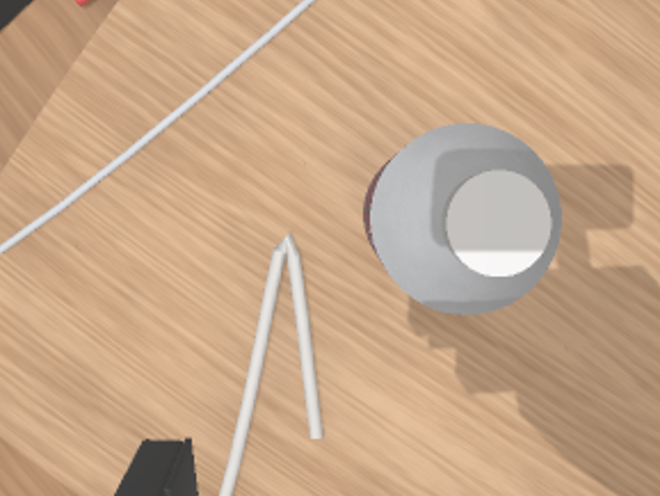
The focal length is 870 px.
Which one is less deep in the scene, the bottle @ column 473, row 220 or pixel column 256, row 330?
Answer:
The bottle @ column 473, row 220
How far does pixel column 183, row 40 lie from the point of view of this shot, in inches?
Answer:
17.1 inches
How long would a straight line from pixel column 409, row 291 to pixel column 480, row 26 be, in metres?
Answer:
0.193 metres
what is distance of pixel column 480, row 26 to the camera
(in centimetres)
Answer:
43.2 centimetres
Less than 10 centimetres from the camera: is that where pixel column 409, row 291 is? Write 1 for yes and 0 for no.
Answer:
0
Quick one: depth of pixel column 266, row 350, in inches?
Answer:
17.4 inches
